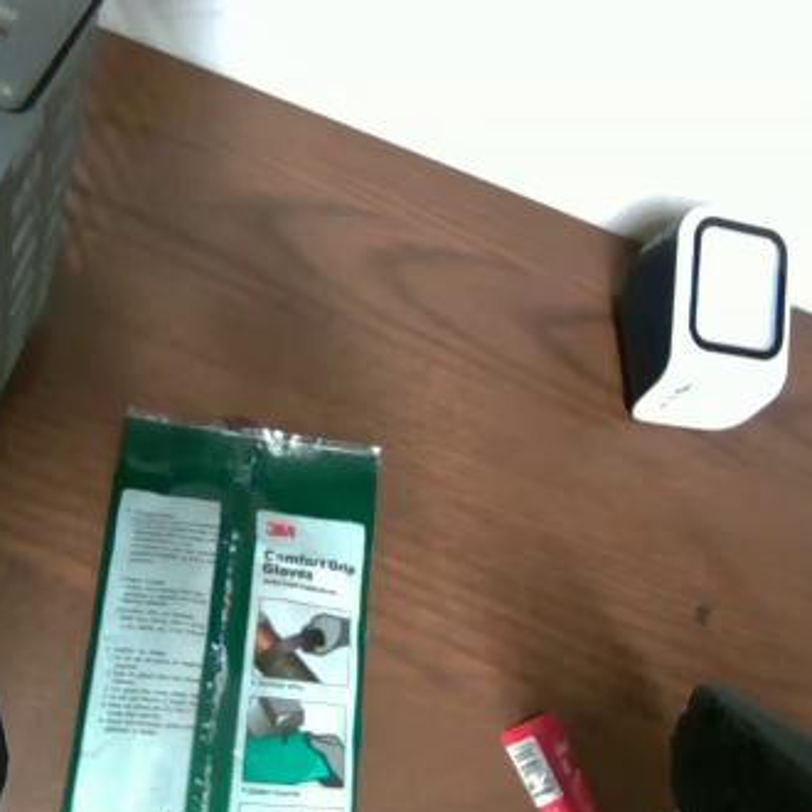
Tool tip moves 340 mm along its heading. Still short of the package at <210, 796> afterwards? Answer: No
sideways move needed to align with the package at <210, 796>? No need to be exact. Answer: I'd say 6 cm left.
